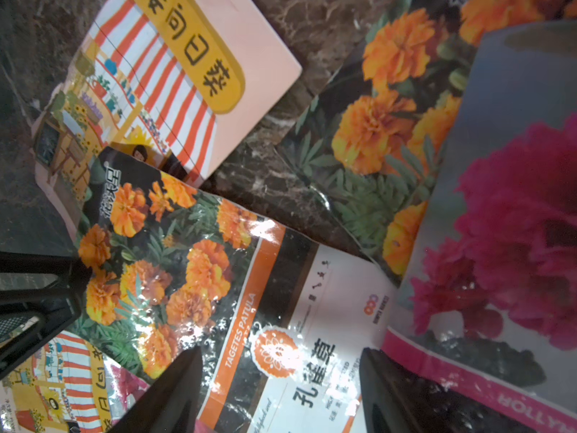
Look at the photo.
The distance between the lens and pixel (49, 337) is 0.127 meters.
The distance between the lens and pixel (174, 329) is 0.124 meters.
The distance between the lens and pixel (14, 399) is 0.204 meters.
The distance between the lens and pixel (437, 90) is 0.090 meters.
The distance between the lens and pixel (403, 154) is 0.095 meters.
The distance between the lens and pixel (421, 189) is 0.095 meters.
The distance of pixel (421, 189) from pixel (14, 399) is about 0.356 meters.
